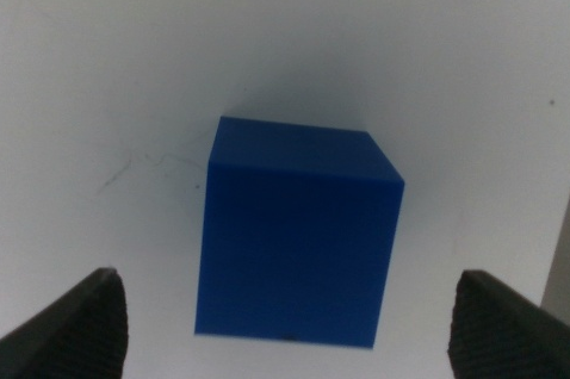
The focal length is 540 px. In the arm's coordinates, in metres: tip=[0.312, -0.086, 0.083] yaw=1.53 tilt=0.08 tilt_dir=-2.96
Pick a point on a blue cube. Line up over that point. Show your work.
Blue cube: at (297, 230)
Where the gripper would land: (289, 261)
Offset right in the picture ≈ 0.002 m
Offset up in the picture ≈ 0.008 m
Picture right, in the arm's axes = (cos(yaw), sin(yaw)) = (cos(1.53), sin(1.53)) = (0.041, 0.999)
Picture up, in the arm's axes = (-sin(yaw), cos(yaw)) = (-0.999, 0.041)
Move = offset right × picture right + offset up × picture up = 0.002 × (0.041, 0.999) + 0.008 × (-0.999, 0.041) = (-0.008, 0.002) m
Target = tip + move = (0.312, -0.086) + (-0.008, 0.002) = (0.304, -0.084) m
Distance to move = √((-0.008)² + 0.002²) = 0.008 m
Lined up already (within 0.02 m)? 0.008 < 0.02, so yes
